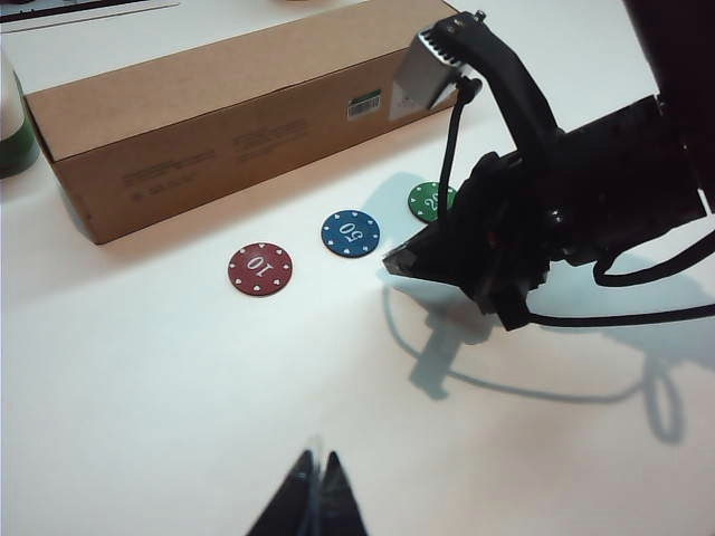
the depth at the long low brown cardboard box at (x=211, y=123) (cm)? 29.6 centimeters
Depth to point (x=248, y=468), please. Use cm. 24.4 centimeters
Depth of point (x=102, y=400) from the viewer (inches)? 10.2 inches
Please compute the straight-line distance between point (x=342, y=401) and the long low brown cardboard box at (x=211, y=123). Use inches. 6.9 inches
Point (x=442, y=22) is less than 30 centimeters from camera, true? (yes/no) yes
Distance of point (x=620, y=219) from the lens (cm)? 20.8 centimeters
